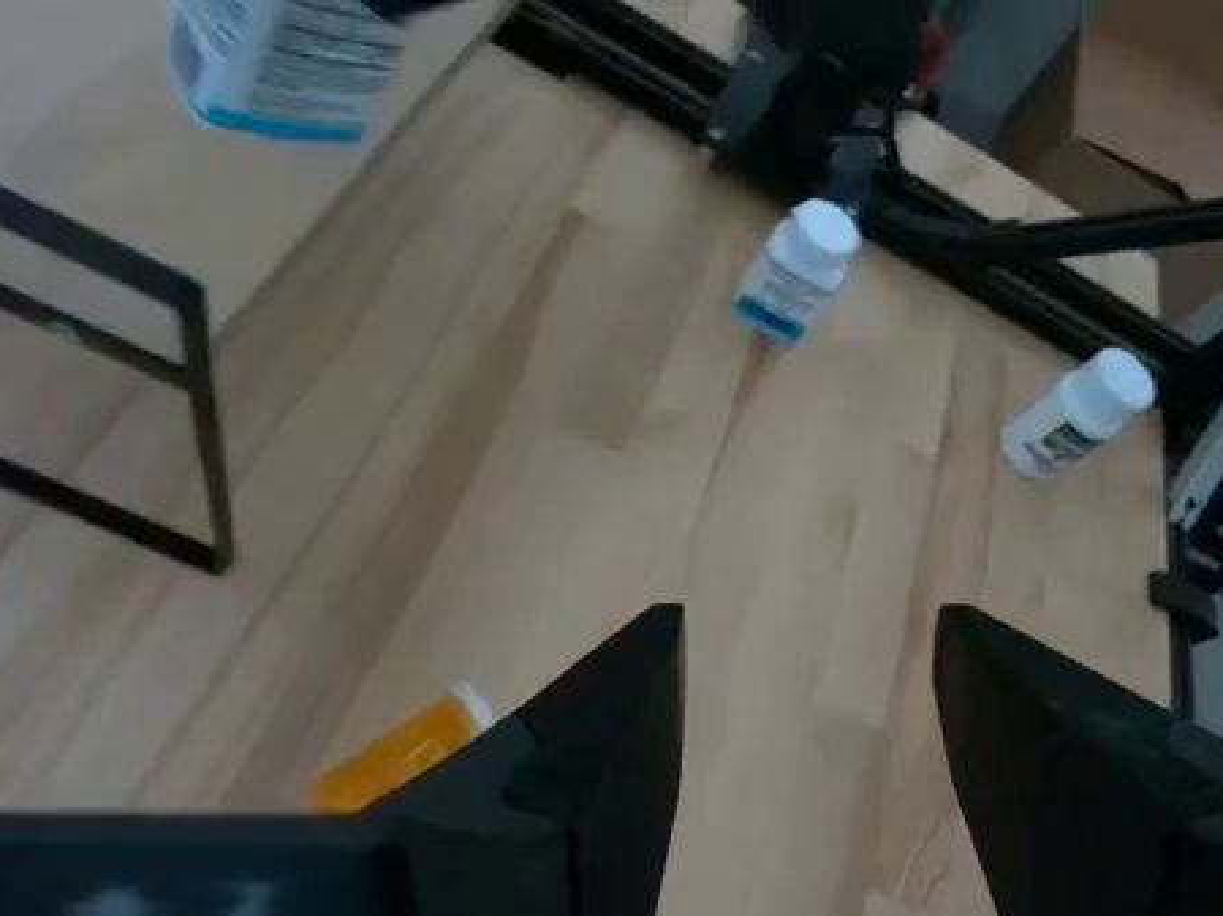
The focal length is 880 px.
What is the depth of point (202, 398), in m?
0.26
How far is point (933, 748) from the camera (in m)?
0.48
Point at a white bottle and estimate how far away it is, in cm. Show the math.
Position in the image: (1102, 392)
Opposite edges: (1015, 464), (1141, 364)
Span in pixels = sqrt((1141 - 1015)^2 + (464 - 364)^2) = 161 px
Real span: about 10.1 cm
Distance from the camera = focal length * real span / span in pixels = 880 * 10.1 / 161 = 55.2 cm
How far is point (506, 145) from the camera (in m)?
0.54
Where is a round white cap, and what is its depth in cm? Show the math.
Position in the image: (824, 229)
Opposite edges: (794, 207), (846, 259)
Span in pixels = sqrt((846 - 794)^2 + (259 - 207)^2) = 74 px
Real span: about 4.2 cm
Distance from the camera = focal length * real span / span in pixels = 880 * 4.2 / 74 = 49.9 cm
